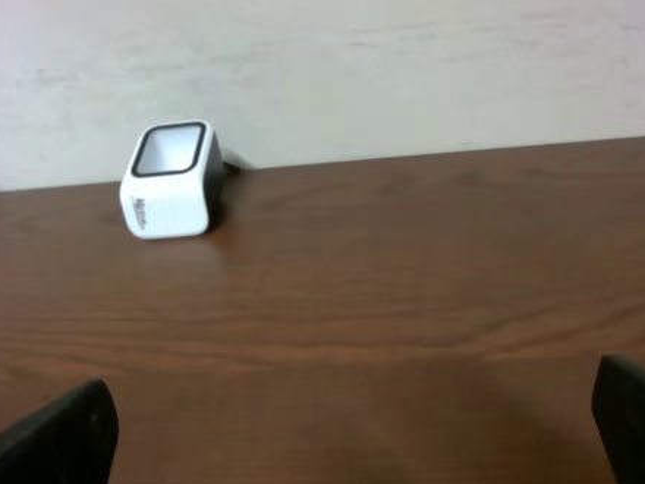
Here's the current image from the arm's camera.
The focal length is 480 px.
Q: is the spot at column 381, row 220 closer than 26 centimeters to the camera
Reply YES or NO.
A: NO
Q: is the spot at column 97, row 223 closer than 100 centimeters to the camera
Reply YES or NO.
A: YES
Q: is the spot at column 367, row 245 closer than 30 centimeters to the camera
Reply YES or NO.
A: NO
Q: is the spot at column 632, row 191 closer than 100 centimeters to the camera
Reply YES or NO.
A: YES
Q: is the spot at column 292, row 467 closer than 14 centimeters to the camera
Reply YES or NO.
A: NO
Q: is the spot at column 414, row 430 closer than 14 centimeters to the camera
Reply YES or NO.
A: NO
